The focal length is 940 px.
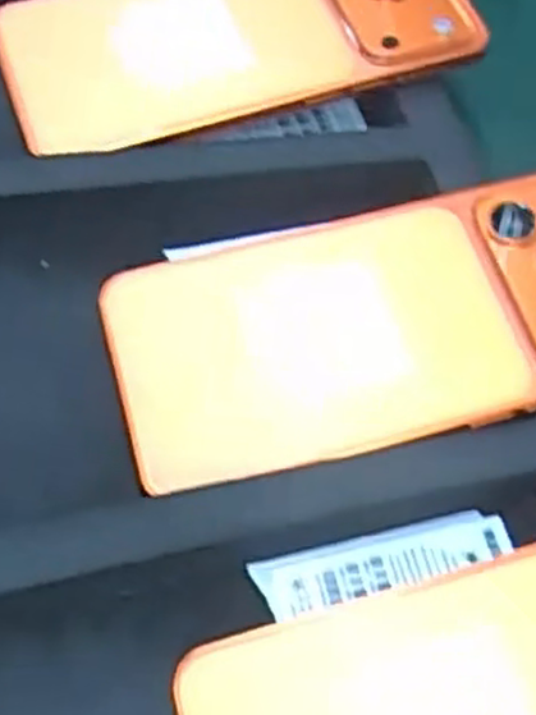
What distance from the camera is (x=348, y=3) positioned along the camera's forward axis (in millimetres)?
336

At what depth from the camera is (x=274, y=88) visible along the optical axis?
31.8 centimetres

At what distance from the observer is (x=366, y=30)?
12.89 inches

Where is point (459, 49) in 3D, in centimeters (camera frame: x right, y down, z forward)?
(6.8, -10.9, 32.4)

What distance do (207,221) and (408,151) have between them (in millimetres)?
73

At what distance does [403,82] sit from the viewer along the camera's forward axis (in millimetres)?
331

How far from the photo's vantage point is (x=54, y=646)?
0.784ft

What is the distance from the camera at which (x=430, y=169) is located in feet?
1.045

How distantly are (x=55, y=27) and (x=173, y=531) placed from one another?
0.185m

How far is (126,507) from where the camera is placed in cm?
23.9

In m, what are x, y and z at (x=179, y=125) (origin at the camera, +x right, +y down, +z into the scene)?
(-0.028, -0.076, 0.312)

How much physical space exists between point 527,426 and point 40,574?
0.138 meters

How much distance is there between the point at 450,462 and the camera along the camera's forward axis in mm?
257

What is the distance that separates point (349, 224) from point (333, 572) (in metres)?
0.107

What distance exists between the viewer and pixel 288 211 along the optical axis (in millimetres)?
303

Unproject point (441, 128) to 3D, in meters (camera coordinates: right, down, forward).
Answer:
(0.062, -0.081, 0.327)

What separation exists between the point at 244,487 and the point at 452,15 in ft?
0.623
